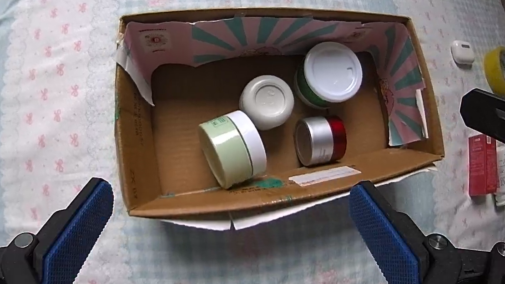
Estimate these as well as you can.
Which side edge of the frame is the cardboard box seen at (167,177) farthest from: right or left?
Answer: right
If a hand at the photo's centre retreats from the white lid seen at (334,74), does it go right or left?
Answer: left
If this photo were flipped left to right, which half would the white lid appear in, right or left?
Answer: left
